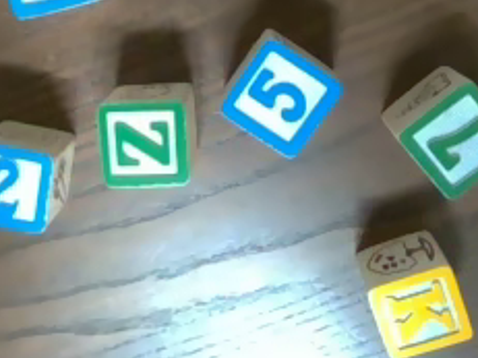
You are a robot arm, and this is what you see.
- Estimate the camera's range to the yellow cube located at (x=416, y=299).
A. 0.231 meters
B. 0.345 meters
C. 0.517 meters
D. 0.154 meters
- A
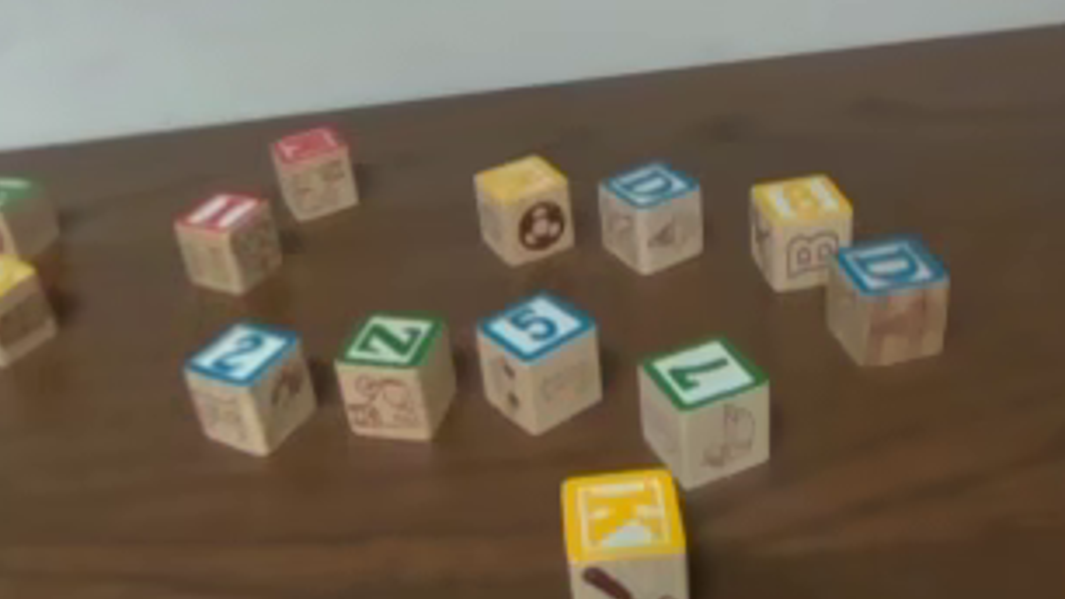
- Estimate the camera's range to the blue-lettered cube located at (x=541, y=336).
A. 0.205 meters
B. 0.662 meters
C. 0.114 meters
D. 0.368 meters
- D
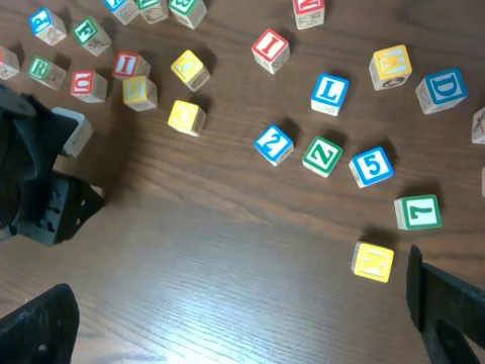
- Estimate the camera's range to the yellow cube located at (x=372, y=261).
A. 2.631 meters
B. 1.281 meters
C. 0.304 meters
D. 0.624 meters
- C
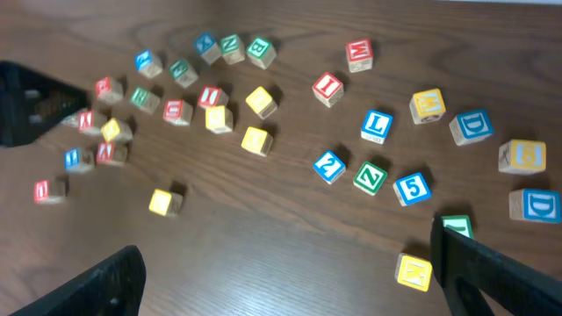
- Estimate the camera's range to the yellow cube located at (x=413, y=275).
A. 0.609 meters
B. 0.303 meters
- B
